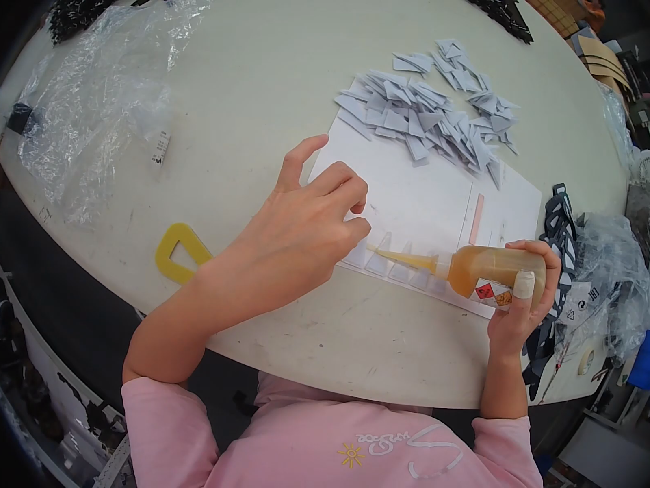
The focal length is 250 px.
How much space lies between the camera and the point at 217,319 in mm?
169

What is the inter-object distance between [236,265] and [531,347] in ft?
1.641

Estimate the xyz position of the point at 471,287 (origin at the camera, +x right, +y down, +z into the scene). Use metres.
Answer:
(0.138, 0.041, 0.204)

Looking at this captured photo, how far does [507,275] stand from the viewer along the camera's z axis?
182 millimetres

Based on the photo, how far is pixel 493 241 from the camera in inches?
11.75

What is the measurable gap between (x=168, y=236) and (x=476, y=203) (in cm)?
38.9

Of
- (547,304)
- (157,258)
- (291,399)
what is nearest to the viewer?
(547,304)

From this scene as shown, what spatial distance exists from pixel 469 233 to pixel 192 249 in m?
0.342

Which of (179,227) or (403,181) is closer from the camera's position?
(179,227)

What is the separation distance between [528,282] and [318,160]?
248mm

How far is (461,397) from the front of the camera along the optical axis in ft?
0.958

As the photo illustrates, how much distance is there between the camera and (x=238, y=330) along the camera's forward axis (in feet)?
0.831

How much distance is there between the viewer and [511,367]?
218mm

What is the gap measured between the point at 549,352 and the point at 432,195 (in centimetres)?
45.4

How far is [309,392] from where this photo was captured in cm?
32.5

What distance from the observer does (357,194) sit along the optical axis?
0.196m

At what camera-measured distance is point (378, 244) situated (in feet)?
0.897

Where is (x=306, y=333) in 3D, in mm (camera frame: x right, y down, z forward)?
(-21, 99, 263)

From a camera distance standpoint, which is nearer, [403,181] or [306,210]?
[306,210]

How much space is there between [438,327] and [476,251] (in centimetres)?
12.8

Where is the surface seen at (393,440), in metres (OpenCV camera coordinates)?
(0.071, 0.220, 0.207)

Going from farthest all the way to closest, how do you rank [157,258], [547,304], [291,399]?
[291,399] > [157,258] > [547,304]
